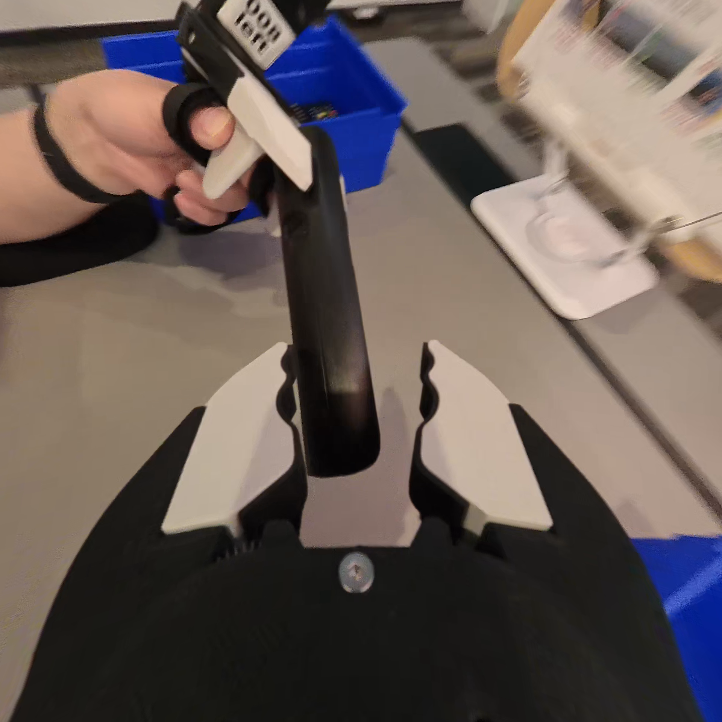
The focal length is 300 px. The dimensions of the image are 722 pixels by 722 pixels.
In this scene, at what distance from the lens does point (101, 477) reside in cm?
25.1

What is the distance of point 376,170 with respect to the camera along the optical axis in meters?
0.405

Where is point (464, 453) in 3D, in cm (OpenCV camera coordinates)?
(2.6, 2.3, 7.6)

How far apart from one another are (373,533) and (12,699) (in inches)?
9.95

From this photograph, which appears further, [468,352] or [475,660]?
[468,352]

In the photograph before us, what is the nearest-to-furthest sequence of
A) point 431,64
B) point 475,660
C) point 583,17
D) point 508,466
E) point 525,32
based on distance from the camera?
1. point 475,660
2. point 508,466
3. point 583,17
4. point 525,32
5. point 431,64

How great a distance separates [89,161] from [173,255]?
0.148 metres

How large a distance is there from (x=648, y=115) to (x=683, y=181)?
0.063 meters

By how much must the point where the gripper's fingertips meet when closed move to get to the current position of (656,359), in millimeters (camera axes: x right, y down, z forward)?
(351, 4, 213)

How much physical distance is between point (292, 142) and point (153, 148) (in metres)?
0.114

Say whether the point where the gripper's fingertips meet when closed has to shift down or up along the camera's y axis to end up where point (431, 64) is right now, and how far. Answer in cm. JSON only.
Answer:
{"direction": "up", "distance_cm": 56.1}

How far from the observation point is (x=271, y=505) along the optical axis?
0.223 feet

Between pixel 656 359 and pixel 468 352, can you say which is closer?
pixel 468 352

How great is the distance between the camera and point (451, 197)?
43.6 centimetres

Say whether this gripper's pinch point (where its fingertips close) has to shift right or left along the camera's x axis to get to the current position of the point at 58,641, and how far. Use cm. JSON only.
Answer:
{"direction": "left", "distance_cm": 4.5}

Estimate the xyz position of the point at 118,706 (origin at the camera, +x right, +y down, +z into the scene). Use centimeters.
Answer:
(-3.0, 4.3, 3.8)

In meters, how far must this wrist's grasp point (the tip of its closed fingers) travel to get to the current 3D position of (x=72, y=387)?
0.297

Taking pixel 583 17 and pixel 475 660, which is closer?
pixel 475 660

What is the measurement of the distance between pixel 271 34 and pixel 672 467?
0.506 metres

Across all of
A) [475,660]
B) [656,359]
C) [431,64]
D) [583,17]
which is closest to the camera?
[475,660]

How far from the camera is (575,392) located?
1.081ft

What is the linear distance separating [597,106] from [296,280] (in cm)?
32.6

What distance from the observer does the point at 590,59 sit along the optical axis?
26.5cm

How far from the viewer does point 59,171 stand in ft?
0.696

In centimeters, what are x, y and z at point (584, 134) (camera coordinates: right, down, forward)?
(20.5, -20.7, 27.7)

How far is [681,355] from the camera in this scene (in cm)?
36.3

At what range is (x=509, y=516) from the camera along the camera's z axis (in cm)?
6.2
